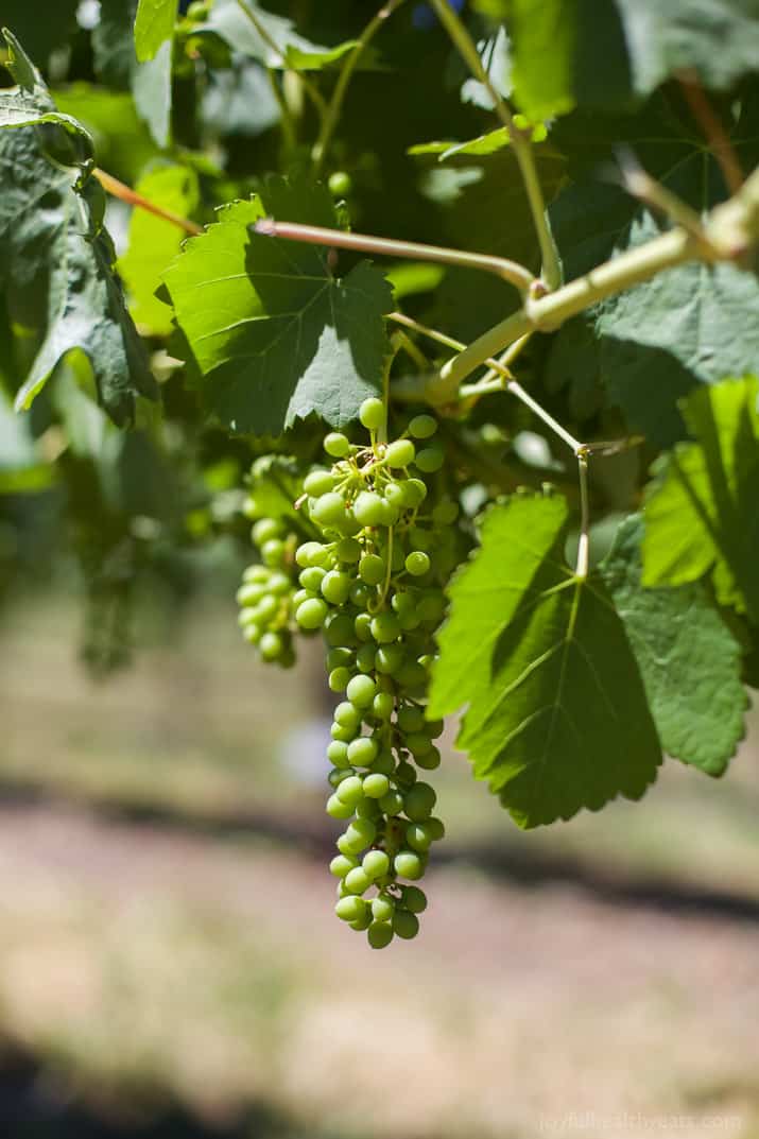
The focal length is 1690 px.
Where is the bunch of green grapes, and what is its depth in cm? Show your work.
Pixel: (380, 658)
Opposite edges: (375, 399), (380, 946)
Size in pixels = sqrt((380 - 375)^2 + (946 - 399)^2) = 547 px
Actual size ≈ 18.0 cm
Depth = focal length * actual size / size in pixels = 1690 * 18.0 / 547 = 55.6 cm
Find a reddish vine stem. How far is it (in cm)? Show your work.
Pixel: (143, 202)
Opposite edges: (93, 172), (201, 233)
Size in pixels = sqrt((201 - 93)^2 + (233 - 172)^2) = 124 px
Actual size ≈ 4.7 cm
Depth = focal length * actual size / size in pixels = 1690 * 4.7 / 124 = 64.1 cm
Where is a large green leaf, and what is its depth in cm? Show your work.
Pixel: (541, 673)
Opposite edges: (496, 507), (578, 808)
Size in pixels = sqrt((578 - 496)^2 + (808 - 507)^2) = 312 px
Actual size ≈ 9.9 cm
Depth = focal length * actual size / size in pixels = 1690 * 9.9 / 312 = 53.6 cm
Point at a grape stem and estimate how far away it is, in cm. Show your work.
Pixel: (397, 249)
Opposite edges: (256, 222), (533, 277)
Size in pixels = sqrt((533 - 256)^2 + (277 - 222)^2) = 282 px
Actual size ≈ 8.3 cm
Depth = focal length * actual size / size in pixels = 1690 * 8.3 / 282 = 49.7 cm
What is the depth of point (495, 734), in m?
0.533
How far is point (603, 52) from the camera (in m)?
0.457
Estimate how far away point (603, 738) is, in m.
0.539
